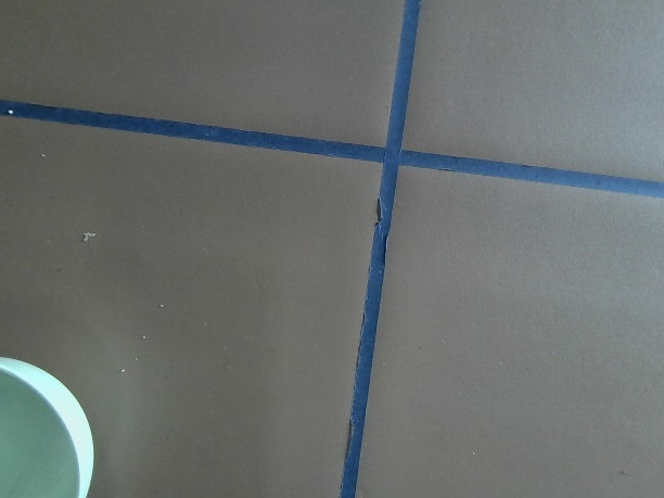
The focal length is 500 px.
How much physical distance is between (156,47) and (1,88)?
0.10 metres

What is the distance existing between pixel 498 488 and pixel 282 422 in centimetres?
15.5

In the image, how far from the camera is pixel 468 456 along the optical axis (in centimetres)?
34.2

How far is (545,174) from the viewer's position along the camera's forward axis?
0.33 m

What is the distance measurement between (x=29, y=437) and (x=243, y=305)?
0.534 ft

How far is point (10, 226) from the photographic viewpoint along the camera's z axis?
0.33 metres

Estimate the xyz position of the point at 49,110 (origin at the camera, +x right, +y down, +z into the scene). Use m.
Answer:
(-0.184, -0.091, 0.327)

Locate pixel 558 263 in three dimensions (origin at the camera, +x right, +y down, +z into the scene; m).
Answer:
(0.151, 0.009, 0.335)

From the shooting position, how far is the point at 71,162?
32.9cm

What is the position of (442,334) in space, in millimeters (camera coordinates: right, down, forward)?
(74, 58, 337)

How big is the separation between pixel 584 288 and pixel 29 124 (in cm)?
38.3

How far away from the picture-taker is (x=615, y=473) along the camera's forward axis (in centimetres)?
34.4

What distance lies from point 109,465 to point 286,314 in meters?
0.16

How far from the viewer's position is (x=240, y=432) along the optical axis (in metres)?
0.34

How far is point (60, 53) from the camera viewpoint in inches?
12.81

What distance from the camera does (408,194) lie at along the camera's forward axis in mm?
332

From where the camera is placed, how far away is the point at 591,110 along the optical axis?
1.082ft

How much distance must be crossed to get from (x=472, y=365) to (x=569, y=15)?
23.9cm
